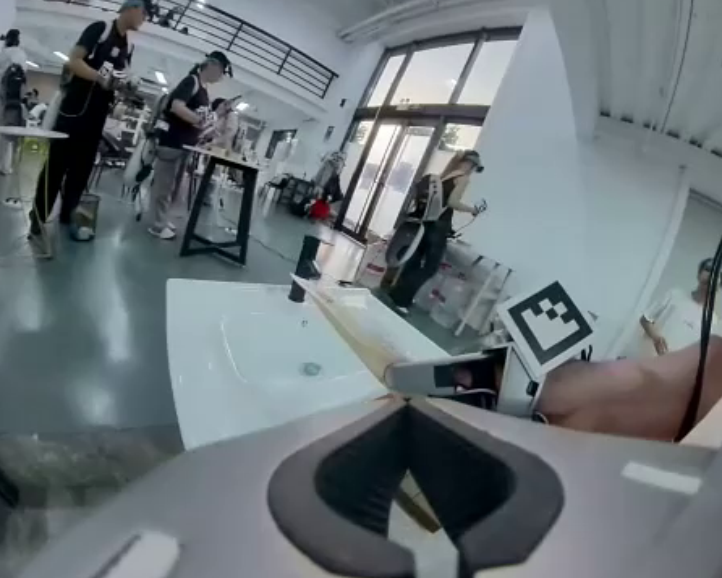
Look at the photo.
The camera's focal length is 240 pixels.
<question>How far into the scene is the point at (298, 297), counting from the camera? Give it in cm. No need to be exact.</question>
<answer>Estimated at 63 cm.</answer>
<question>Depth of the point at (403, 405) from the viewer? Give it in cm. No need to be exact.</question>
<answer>10 cm, roughly.</answer>
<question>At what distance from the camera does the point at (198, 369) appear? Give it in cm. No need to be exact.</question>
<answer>It's 33 cm away.</answer>
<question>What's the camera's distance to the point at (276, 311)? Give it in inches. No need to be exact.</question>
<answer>The point at (276, 311) sits about 22 in away.</answer>
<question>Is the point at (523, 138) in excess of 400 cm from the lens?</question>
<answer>No.</answer>
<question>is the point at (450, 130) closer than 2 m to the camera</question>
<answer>No.</answer>
